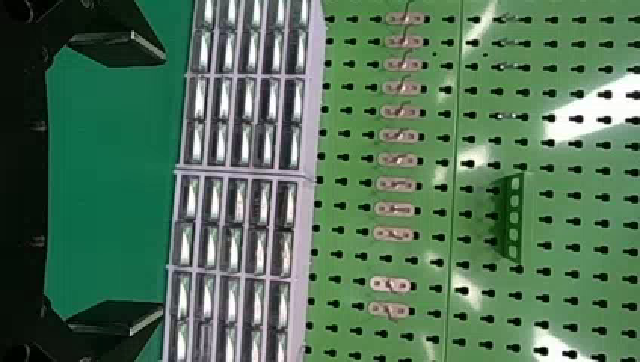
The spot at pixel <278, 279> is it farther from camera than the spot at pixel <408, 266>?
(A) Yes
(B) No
B
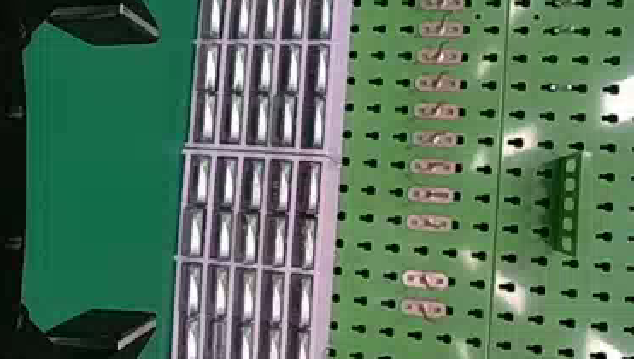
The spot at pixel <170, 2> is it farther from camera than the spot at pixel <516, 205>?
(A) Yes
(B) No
B
